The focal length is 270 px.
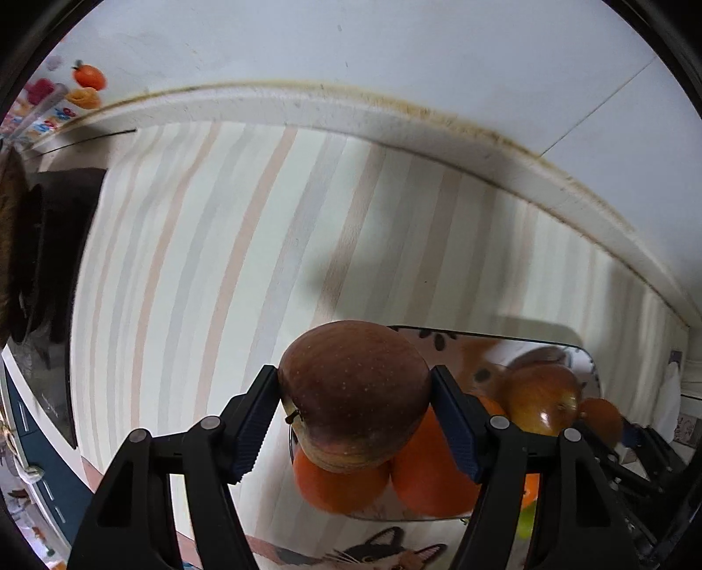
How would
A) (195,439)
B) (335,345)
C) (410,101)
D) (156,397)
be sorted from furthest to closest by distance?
(156,397) > (410,101) > (335,345) > (195,439)

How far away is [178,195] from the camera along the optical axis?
0.20 m

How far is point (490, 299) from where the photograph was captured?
198mm

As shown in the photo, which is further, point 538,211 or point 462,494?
point 538,211

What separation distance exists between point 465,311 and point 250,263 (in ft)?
0.56

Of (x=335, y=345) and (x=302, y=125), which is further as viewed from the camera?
(x=302, y=125)

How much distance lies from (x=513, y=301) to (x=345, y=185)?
0.17 m

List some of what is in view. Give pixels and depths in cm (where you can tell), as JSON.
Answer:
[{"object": "dark red apple", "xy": [356, 386], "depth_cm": 9.0}, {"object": "white back ledge", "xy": [351, 109], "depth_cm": 16.8}, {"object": "floral plate", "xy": [443, 340], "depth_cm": 17.2}, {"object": "dark stove", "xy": [39, 263]}, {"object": "striped mat", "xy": [220, 263], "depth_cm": 19.7}]

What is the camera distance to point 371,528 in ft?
0.61

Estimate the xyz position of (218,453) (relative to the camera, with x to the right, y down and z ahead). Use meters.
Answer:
(-0.040, 0.047, 0.064)

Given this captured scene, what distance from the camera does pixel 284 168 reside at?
0.20m

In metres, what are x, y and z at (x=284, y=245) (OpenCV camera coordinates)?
(-0.052, -0.040, 0.198)

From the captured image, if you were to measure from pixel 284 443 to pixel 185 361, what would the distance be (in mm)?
108

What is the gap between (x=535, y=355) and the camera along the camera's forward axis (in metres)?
0.16

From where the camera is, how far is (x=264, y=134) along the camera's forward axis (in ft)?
0.66

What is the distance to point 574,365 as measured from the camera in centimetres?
17.5

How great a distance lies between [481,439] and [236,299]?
18.8 centimetres

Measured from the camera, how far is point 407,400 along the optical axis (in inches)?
3.68
